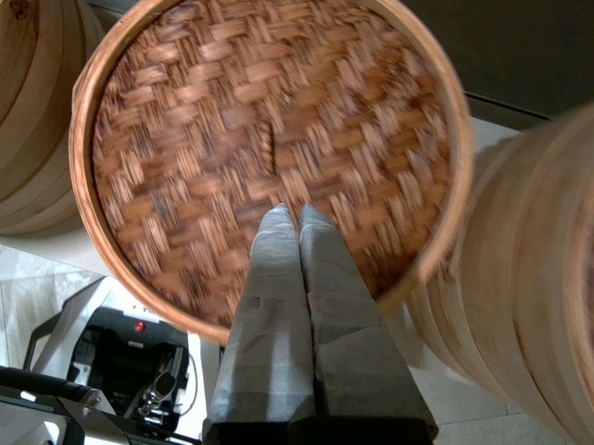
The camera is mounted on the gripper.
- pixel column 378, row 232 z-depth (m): 0.28
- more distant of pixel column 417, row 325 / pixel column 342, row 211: pixel column 417, row 325
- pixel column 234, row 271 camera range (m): 0.27
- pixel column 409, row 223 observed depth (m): 0.28
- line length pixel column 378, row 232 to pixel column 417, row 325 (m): 0.21
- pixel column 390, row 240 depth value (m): 0.28
